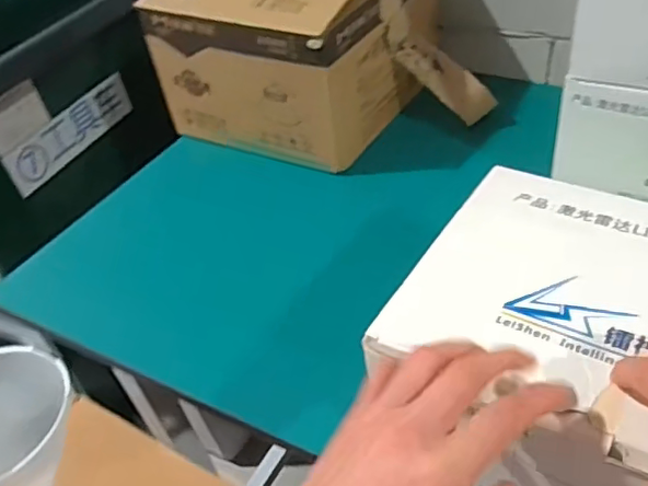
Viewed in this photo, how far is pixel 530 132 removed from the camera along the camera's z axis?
0.76 m

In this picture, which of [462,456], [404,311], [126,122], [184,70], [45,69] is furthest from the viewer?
[126,122]

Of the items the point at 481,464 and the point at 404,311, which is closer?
the point at 481,464

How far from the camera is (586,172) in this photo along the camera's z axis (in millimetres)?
633

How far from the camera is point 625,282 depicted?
1.276ft

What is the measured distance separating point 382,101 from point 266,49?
0.582 feet

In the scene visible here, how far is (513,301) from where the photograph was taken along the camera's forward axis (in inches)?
15.33

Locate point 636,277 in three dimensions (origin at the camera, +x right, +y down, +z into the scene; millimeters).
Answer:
(202, 23, 391)

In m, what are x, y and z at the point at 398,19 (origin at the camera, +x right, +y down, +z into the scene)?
(0.088, -0.253, 0.731)

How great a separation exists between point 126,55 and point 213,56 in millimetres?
453

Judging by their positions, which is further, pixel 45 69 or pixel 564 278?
pixel 45 69

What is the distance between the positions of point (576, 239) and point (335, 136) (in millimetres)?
348

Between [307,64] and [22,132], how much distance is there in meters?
0.52

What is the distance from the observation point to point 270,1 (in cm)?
68.0

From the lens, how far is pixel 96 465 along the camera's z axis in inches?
39.40

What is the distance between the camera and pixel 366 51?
709 mm

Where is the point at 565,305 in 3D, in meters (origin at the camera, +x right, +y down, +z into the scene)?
(0.152, 0.040, 0.383)

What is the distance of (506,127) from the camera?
776 millimetres

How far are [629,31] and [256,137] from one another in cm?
41.9

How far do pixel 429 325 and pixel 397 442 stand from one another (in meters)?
0.12

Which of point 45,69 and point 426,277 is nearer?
point 426,277

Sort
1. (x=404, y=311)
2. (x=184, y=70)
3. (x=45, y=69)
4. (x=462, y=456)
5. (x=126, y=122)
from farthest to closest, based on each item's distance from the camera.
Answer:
(x=126, y=122), (x=45, y=69), (x=184, y=70), (x=404, y=311), (x=462, y=456)

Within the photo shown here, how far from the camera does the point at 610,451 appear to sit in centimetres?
31.3
